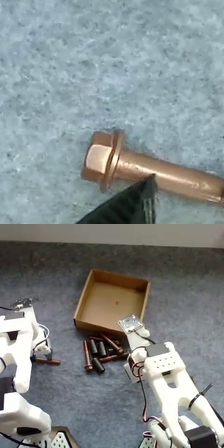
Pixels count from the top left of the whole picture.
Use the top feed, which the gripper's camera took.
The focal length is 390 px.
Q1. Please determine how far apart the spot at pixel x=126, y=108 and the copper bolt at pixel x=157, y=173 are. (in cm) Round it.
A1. It's about 2 cm.

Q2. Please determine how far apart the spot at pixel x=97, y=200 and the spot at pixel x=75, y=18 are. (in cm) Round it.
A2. It's about 6 cm.

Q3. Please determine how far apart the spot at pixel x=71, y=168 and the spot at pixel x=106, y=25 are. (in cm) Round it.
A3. It's about 4 cm.

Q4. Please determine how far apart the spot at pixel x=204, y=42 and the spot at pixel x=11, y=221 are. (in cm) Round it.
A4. It's about 9 cm.

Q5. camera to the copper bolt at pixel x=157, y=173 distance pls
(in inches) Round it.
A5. 4 in, roughly.

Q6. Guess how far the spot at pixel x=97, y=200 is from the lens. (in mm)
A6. Somewhere near 116 mm.

